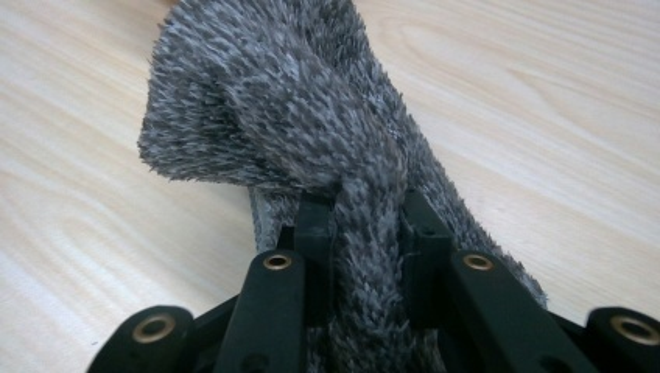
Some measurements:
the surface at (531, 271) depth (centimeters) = 14.7
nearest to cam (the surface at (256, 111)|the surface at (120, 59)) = surface at (256, 111)
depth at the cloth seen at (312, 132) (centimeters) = 8.1
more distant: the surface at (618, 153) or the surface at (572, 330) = surface at (618, 153)
